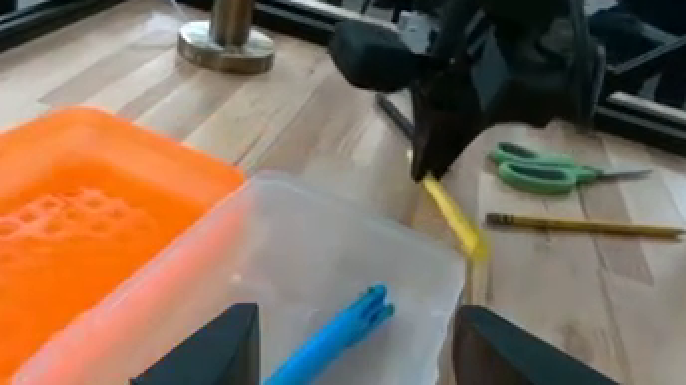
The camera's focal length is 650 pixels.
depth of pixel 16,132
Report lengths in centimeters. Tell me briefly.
Looking through the camera, pixel 16,132 is about 37.7 centimeters away.
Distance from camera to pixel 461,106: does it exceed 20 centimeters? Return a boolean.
true
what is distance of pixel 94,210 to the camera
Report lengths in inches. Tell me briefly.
Pixel 94,210 sits 14.6 inches from the camera.
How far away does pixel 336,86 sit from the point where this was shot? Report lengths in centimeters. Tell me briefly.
From the viewpoint of this photo, pixel 336,86 is 65.5 centimeters away.
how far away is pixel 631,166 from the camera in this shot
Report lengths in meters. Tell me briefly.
The range from the camera to pixel 631,166 is 0.661 meters.
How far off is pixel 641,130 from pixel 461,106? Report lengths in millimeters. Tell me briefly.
In the real scene, pixel 461,106 and pixel 641,130 are separated by 385 millimeters, point to point.
